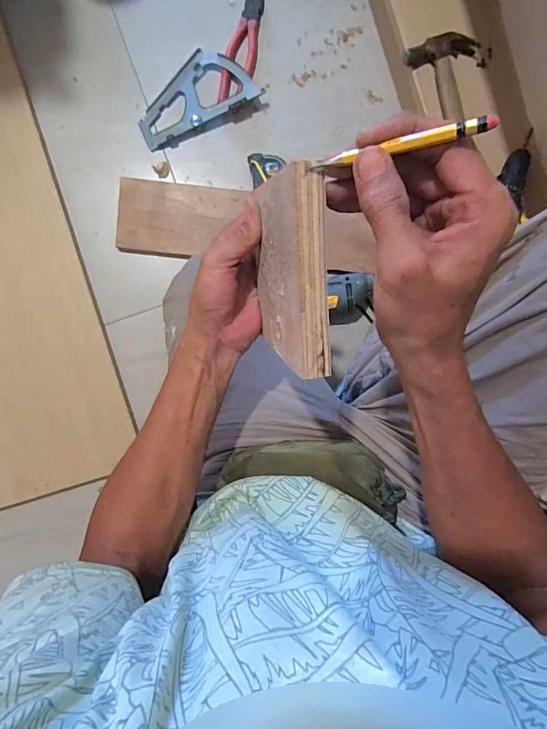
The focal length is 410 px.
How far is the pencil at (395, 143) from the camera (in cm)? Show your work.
Edge pixels: (310, 169), (498, 120)
Real span across the line of sight ≈ 10.8 cm
Apparent span = √((498 - 310)² + (169 - 120)²) = 194 px
Distance = focal length × real span / apparent span = 410 × 10.8 / 194 = 22.8 cm
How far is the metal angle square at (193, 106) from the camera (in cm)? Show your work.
Edge pixels: (139, 128), (243, 67)
Real span across the line of sight ≈ 21.8 cm
Apparent span = √((243 - 139)² + (128 - 67)²) = 121 px
Distance = focal length × real span / apparent span = 410 × 21.8 / 121 = 73.9 cm
